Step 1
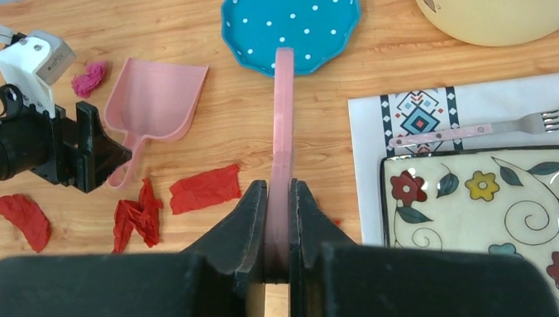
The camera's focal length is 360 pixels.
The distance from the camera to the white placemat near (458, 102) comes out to 16.8 inches.
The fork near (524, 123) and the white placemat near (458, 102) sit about 2.9 inches from each other.
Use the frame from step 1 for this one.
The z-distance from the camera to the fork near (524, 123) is 16.0 inches.
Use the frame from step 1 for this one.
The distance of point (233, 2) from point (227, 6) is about 0.4 inches.
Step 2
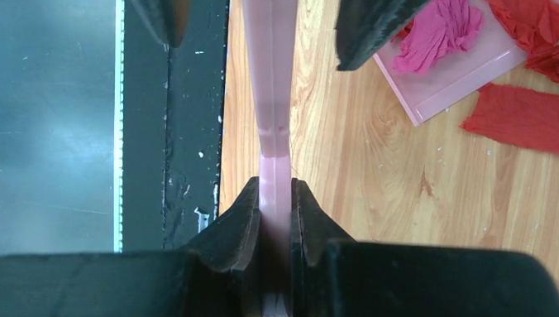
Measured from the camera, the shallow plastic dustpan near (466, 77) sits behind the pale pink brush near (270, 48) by 9.1 inches.
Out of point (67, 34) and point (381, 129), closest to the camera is point (381, 129).
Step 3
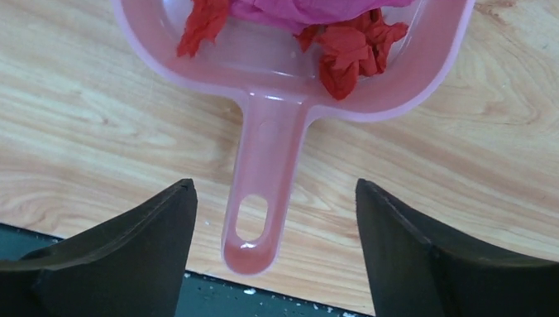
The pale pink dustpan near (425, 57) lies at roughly 6.5 inches from the camera.
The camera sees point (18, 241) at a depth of 7.9 inches.
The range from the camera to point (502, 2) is 6.5 inches.
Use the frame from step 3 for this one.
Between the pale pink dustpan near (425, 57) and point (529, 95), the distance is 2.8 inches.
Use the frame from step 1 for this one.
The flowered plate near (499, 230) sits 15.3 inches from the camera.
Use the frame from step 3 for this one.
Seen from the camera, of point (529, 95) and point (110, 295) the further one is point (529, 95).
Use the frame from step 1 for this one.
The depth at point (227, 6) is 20.0 inches.
